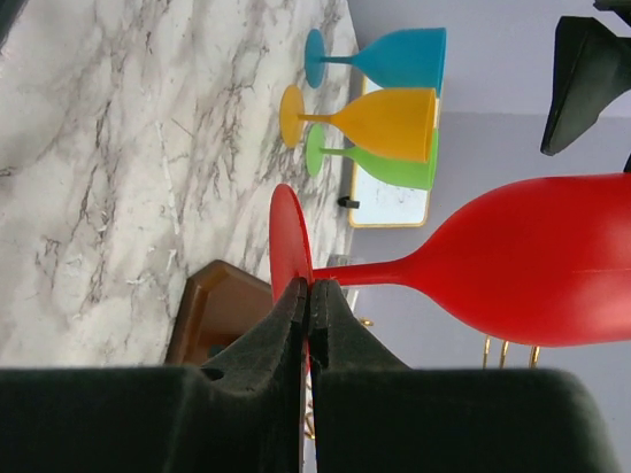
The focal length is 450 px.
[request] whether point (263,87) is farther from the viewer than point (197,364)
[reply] Yes
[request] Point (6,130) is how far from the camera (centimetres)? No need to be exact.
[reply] Somewhere near 22 centimeters.
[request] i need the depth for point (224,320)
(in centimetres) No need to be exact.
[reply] 42 centimeters from the camera.
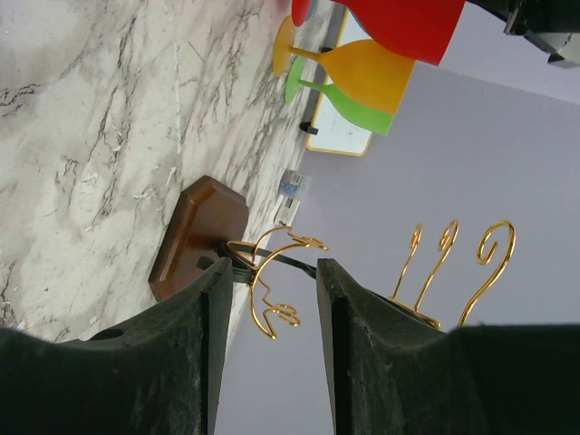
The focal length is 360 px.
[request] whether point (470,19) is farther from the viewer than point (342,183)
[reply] No
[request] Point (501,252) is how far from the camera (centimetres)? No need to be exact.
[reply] Somewhere near 80 centimeters.
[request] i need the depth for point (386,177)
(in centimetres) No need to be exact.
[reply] 86 centimeters from the camera.
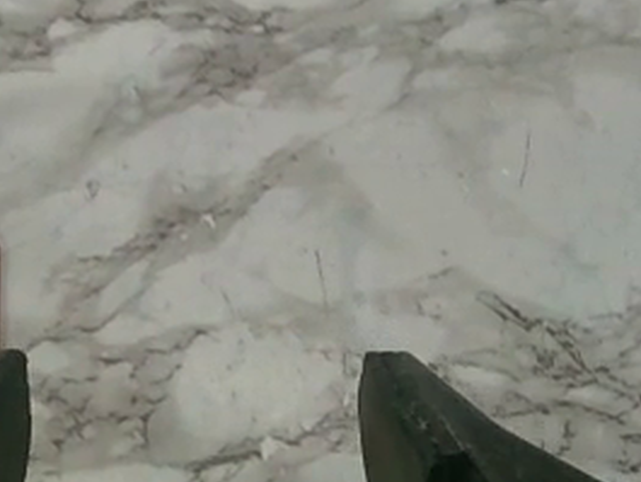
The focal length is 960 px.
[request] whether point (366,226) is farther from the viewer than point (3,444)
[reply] Yes
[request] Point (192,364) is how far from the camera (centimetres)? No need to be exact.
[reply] Somewhere near 36 centimeters.
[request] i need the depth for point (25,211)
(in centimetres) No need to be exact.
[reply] 41 centimeters from the camera.
